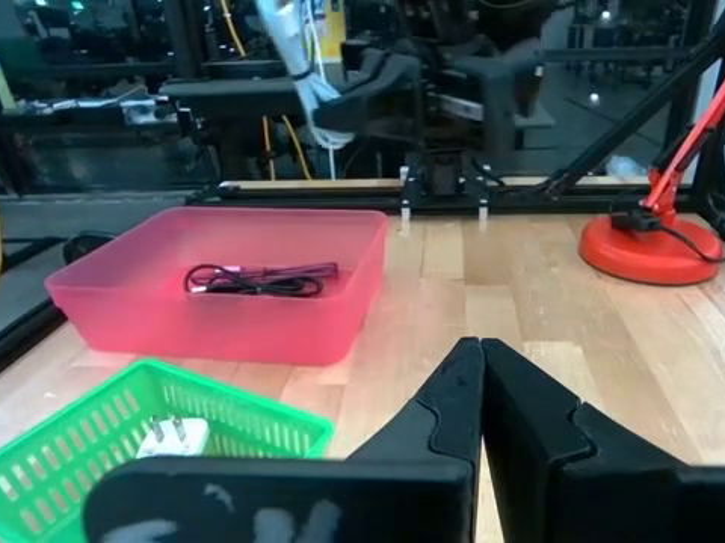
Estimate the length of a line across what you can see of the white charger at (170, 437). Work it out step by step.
Physical size ≈ 3.6 cm
Opposite edges: (145, 437), (207, 437)
Size in the image = 207 − 145 = 62 px
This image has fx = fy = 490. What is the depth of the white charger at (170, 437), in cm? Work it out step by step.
Distance from the camera = focal length × physical size / size in the image = 490 × 3.6 / 62 = 28.5 cm
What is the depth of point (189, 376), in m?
0.296
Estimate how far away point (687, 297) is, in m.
0.475
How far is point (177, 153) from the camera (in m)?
3.194
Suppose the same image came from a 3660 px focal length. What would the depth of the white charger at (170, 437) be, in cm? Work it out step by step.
Distance from the camera = focal length × physical size / size in the image = 3660 × 3.6 / 62 = 212.5 cm
